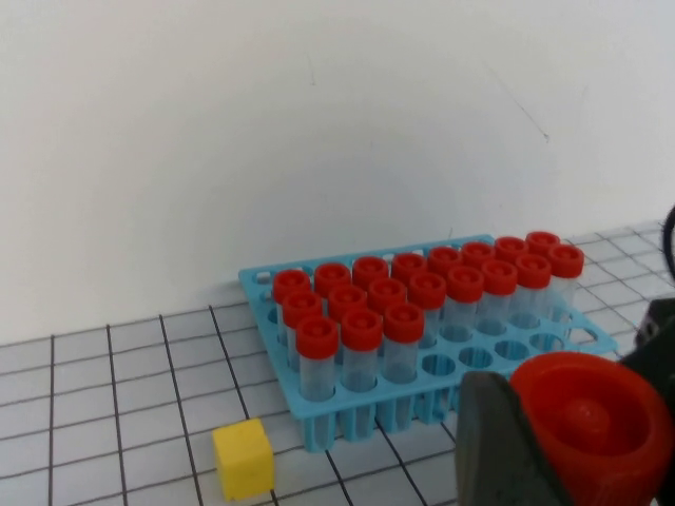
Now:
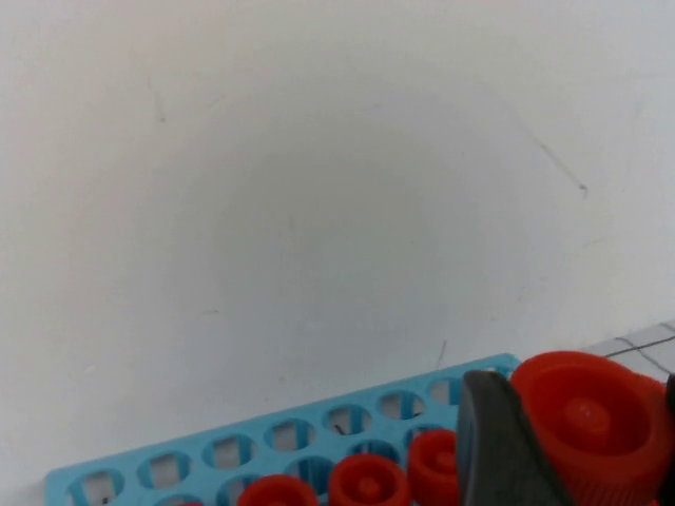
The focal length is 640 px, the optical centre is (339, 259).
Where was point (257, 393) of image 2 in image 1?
[341, 247]
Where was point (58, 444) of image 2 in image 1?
[233, 263]
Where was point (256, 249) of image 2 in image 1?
[349, 161]
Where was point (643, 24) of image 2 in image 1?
[590, 37]
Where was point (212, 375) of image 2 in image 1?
[317, 233]
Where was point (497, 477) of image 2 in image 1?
on the gripper
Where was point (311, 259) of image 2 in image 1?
[378, 170]
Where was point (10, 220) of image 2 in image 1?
[229, 136]
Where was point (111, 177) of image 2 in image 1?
[280, 116]
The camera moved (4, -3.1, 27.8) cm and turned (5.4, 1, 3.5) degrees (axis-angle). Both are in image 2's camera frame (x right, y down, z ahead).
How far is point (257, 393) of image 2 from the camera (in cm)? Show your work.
Same point in image 1: (341, 247)
Lens distortion: small
With the camera's turn undone = (341, 247) rotated by (-5.4, -1, -3.5) degrees = (331, 308)
Shift in y = 308 - 393 = -85 px
Pixels from centre = 308 - 259 = 49 px
Depth = (focal length * move down - pixels from centre * move ahead) / shift = (640 * (-3.1) - 49 * 27.8) / (-85) = (-1984 - 1362.2) / (-85) = -3346.2 / (-85) = 39.4 cm
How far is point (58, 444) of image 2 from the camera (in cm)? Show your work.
Same point in image 1: (233, 263)
Lens distortion: small
With the camera's turn undone = (233, 263) rotated by (-5.4, -1, -3.5) degrees = (223, 330)
Shift in x = 223 - 58 = 165 px
Pixels from centre = 223 - 339 = -116 px
Depth = (focal length * move right - pixels from centre * move ahead) / shift = (640 * 4 - (-116) * 27.8) / 165 = (2560 - (-3224.8)) / 165 = 5784.8 / 165 = 35.1 cm
